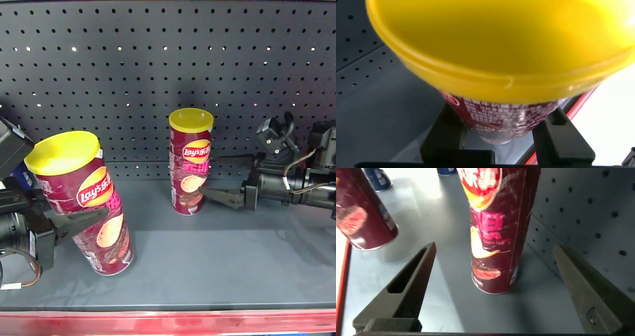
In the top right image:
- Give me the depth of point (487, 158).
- 6.4 centimeters
